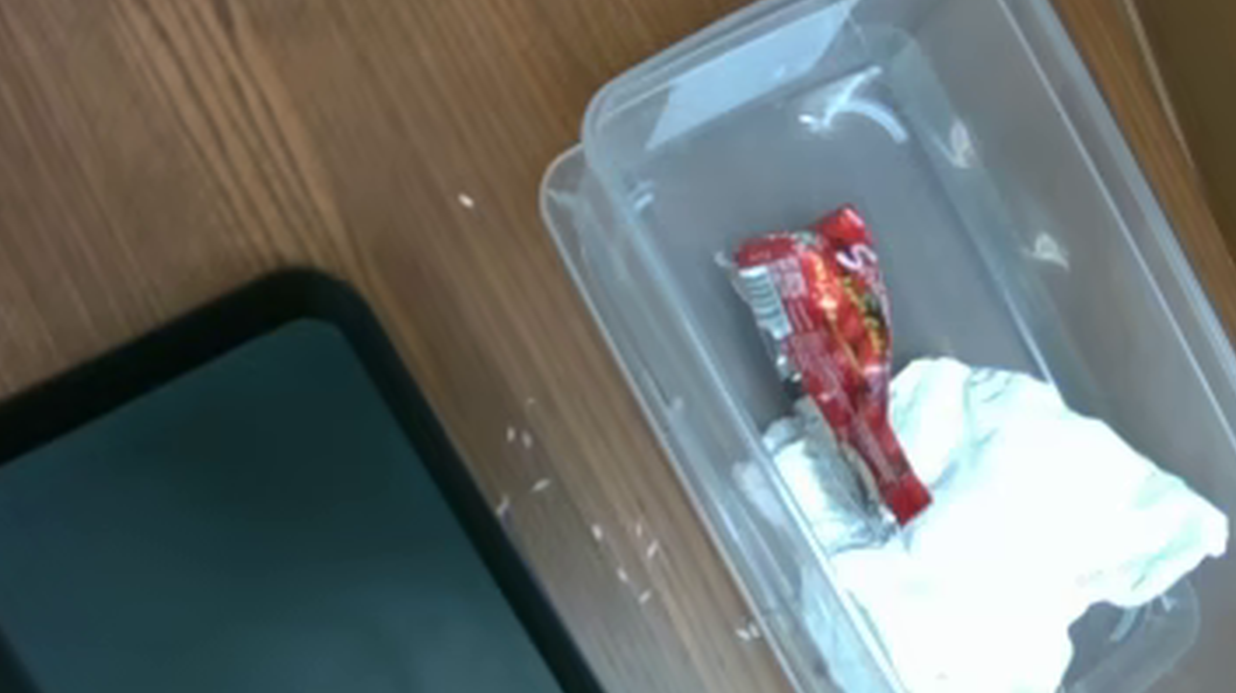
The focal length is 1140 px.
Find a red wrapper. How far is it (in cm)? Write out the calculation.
Pixel: (807, 271)
Opposite edges: (793, 232), (891, 513)
Apparent span = √((891 − 793)² + (513 − 232)²) = 298 px
Real span ≈ 12.3 cm
Distance = focal length × real span / apparent span = 1140 × 12.3 / 298 = 47.1 cm
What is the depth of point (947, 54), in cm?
47.6
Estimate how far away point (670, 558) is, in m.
0.463
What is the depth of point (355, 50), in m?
0.439
